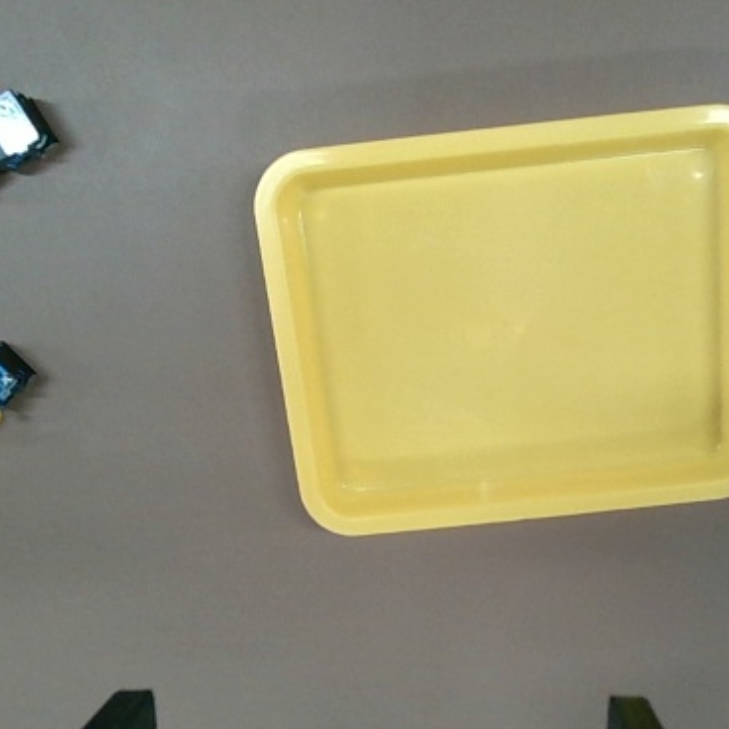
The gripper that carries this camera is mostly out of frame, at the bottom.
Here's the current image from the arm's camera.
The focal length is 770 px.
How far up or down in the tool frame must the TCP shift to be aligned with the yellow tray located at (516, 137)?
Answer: up 8.3 inches
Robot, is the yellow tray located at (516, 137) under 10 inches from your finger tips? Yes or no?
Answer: no
